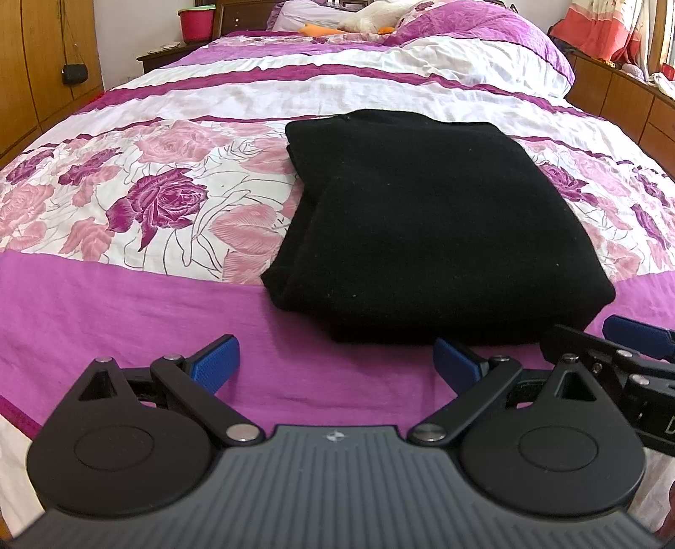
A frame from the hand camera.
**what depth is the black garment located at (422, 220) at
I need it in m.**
About 0.16 m.

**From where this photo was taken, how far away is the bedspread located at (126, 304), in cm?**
About 16 cm.

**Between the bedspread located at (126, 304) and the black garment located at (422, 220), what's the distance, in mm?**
About 180 mm.

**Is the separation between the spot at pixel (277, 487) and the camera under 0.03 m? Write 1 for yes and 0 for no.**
0

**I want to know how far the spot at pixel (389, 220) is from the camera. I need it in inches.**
About 6 in.

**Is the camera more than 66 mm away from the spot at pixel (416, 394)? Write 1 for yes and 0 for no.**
1

